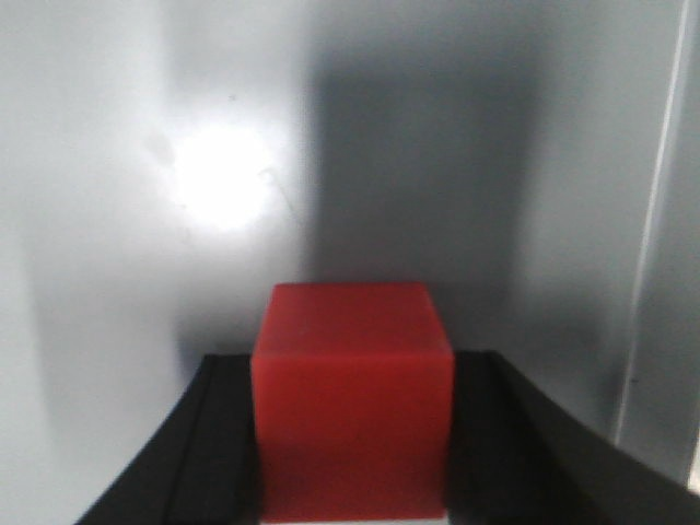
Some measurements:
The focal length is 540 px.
closer one (the spot at pixel x=235, y=401, the spot at pixel x=613, y=185) - the spot at pixel x=235, y=401
the spot at pixel x=127, y=334 z distance from camera - 12.9 cm
viewer distance to the spot at pixel x=21, y=216 - 12.1 cm
closer: the spot at pixel x=441, y=234 or the spot at pixel x=283, y=447 - the spot at pixel x=283, y=447
range the spot at pixel x=441, y=234 to the spot at pixel x=235, y=401 - 5.7 cm
Euclidean distance the spot at pixel x=613, y=185 to the spot at pixel x=21, y=216 - 12.9 cm
